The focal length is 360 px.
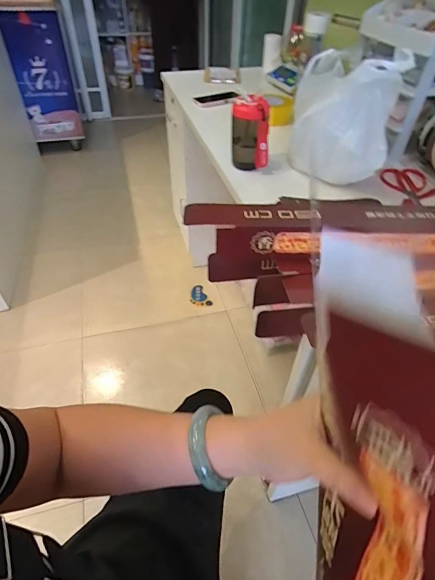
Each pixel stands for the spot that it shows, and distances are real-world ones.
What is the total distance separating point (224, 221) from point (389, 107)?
0.496 meters

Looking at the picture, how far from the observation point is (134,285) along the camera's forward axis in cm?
172.1

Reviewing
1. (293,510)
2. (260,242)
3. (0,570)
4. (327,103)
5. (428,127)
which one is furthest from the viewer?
(293,510)

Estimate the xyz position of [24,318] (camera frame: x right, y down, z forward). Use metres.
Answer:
(-0.837, 0.123, 1.540)

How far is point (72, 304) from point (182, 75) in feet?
3.648

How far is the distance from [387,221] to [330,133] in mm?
335

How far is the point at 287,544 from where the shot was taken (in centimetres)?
98.3

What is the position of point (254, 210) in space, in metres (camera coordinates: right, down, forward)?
(0.055, -0.119, 0.529)

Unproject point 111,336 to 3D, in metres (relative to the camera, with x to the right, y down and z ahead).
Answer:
(-0.444, 0.197, 1.493)

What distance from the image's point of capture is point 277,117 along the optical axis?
3.787 feet

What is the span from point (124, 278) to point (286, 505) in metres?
1.198

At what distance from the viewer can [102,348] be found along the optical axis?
146.2 centimetres

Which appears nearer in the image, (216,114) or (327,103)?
(327,103)

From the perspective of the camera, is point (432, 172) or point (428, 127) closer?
point (428, 127)

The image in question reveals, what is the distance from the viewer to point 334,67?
0.873 m

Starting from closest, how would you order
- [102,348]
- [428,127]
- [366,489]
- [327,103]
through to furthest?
[366,489], [327,103], [428,127], [102,348]

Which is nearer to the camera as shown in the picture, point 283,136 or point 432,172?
point 432,172

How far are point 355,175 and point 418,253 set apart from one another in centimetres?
32.5

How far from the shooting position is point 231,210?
52.5 centimetres

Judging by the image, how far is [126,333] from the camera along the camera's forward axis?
1.506m

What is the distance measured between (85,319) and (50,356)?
0.198 m

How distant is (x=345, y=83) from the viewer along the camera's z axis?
0.700 meters

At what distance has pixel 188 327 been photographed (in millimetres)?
1539
